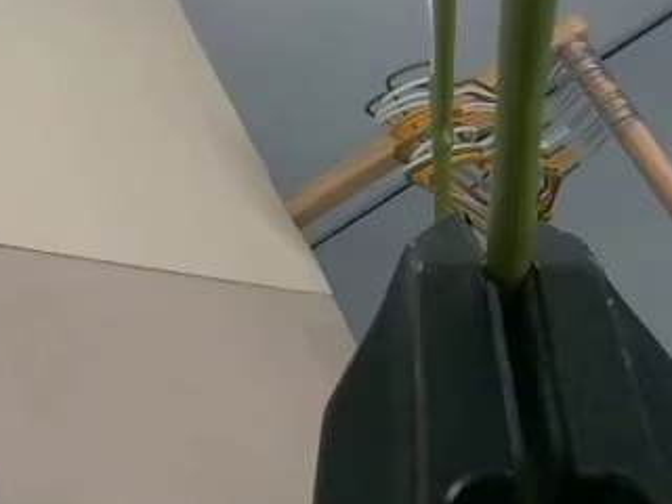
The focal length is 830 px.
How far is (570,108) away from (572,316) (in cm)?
72.3

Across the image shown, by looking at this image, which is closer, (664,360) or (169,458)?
(664,360)

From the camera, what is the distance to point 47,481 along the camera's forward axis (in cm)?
31.3

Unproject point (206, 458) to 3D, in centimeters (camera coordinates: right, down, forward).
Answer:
(-6.2, 10.2, 42.1)

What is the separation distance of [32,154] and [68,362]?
0.433 ft

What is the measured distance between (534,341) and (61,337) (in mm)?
335

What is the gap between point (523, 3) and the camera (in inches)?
2.45

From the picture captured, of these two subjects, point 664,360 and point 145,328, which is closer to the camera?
point 664,360

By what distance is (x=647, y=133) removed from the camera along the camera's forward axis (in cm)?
72.1

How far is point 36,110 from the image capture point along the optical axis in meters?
0.473

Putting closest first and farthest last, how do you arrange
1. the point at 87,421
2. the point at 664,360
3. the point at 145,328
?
the point at 664,360
the point at 87,421
the point at 145,328

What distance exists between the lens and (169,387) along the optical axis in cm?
42.8

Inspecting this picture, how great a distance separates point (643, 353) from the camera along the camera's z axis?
0.068 m

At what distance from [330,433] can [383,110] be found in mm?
612

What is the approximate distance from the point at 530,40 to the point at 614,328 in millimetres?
25

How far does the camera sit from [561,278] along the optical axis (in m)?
0.072

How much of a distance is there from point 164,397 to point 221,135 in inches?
14.61

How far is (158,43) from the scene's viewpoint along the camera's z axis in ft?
2.422

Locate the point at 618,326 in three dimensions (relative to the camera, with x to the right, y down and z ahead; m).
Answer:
(0.024, 0.006, 0.068)

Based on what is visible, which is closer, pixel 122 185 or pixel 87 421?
pixel 87 421

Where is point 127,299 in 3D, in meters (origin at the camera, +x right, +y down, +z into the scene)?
(-0.107, 0.024, 0.443)

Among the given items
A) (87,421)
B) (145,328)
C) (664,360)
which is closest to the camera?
(664,360)

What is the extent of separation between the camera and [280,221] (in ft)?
2.481
